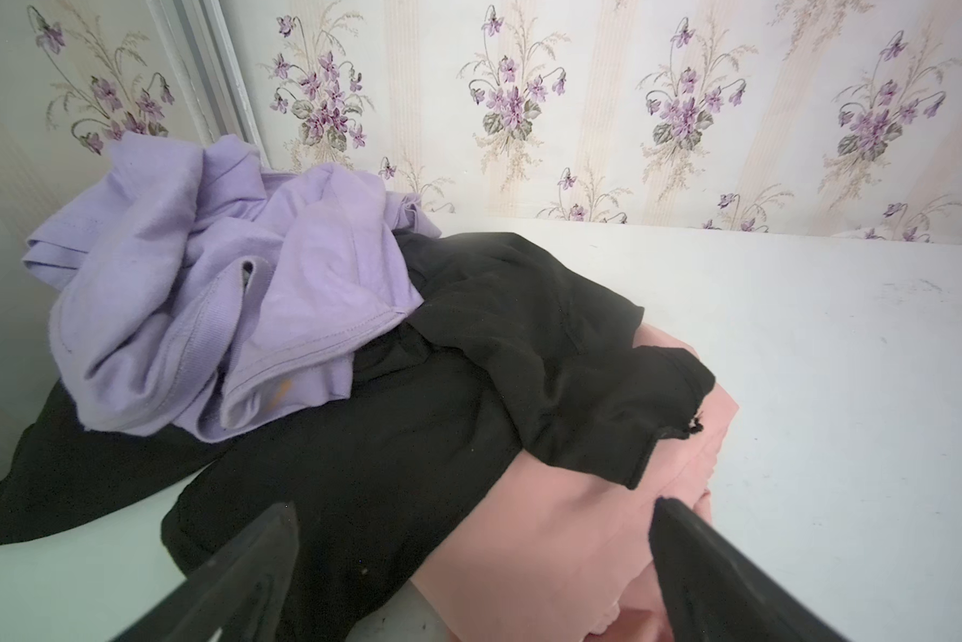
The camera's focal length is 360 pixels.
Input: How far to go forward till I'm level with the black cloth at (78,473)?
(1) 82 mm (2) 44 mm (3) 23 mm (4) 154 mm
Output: 1
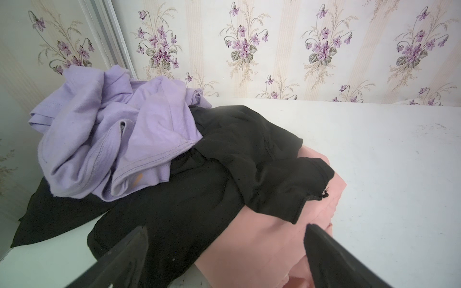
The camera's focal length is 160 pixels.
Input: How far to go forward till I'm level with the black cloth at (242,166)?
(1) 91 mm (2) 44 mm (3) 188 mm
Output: 1
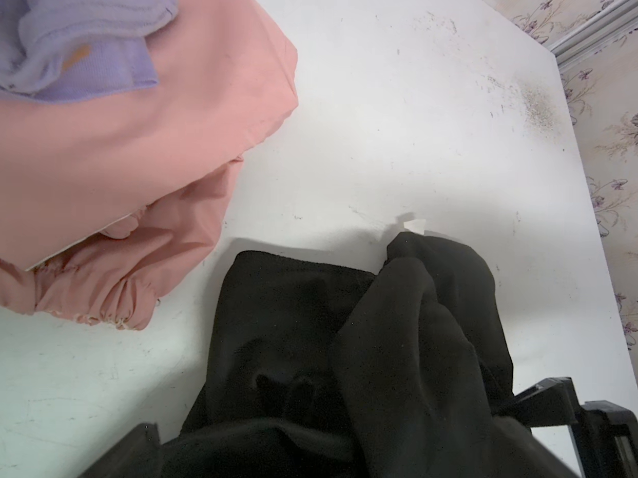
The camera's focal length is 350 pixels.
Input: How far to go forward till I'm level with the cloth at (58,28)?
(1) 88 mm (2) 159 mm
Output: 1
